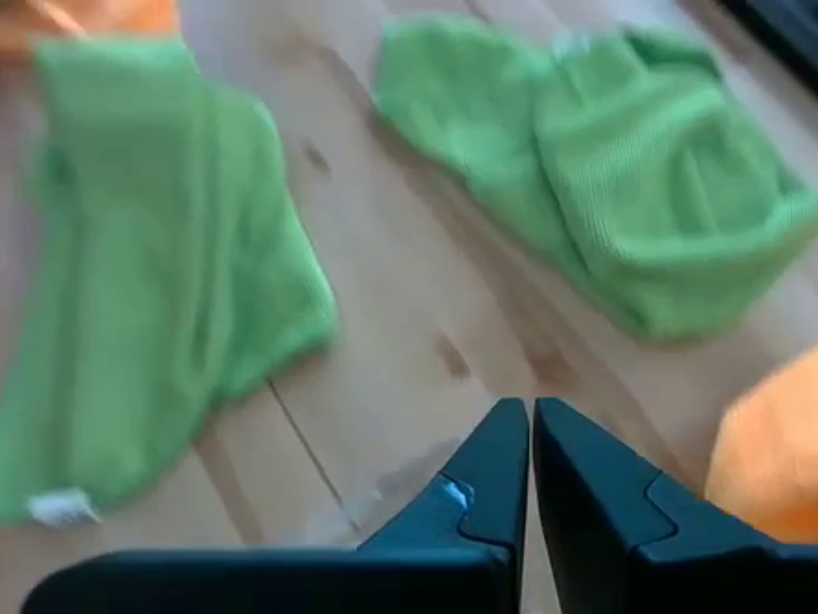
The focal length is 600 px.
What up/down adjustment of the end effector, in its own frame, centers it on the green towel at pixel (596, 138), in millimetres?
39mm up.

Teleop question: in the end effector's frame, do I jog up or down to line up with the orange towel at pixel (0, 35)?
Up.

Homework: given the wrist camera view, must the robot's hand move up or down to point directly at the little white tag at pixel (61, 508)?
Down.

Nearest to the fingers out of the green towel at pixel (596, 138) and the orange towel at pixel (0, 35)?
The green towel.

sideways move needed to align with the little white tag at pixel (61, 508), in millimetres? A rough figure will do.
194mm to the left.

